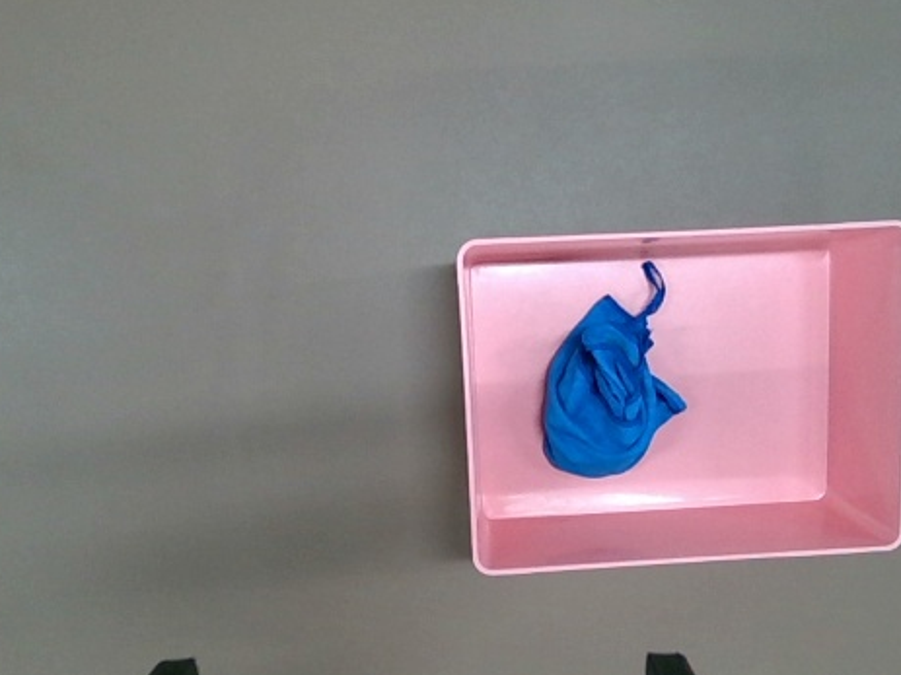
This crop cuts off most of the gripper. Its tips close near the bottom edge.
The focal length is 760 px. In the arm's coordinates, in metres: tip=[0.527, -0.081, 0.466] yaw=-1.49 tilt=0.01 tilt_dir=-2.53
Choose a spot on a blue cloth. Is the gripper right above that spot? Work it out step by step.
Blue cloth: at (606, 411)
Where the gripper would land: (452, 399)
Gap right in the image ~ 0.120 m
Gap up in the image ~ -0.007 m
Image right, in the arm's axes = (cos(yaw), sin(yaw)) = (cos(-1.49), sin(-1.49)) = (0.081, -0.997)
Image up, in the arm's axes = (-sin(yaw), cos(yaw)) = (0.997, 0.081)
Move = gap right * image right + gap up * image up = 0.120 * (0.081, -0.997) + (-0.007) * (0.997, 0.081) = (0.003, -0.120) m
Goal = tip + move = (0.527, -0.081) + (0.003, -0.120) = (0.530, -0.201) m
Length of the move = sqrt(0.003**2 + (-0.120)**2) = 0.120 m
Lined up (within 0.02 m)? 0.120 >= 0.02, so no
